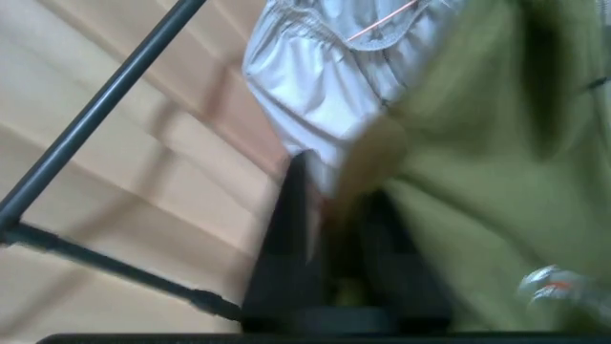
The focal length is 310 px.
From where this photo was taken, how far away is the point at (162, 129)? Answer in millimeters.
Approximately 566 millimeters.
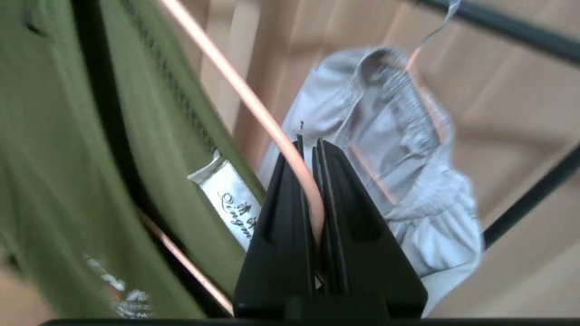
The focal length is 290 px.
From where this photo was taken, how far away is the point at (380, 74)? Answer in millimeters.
Approximately 395 millimeters.
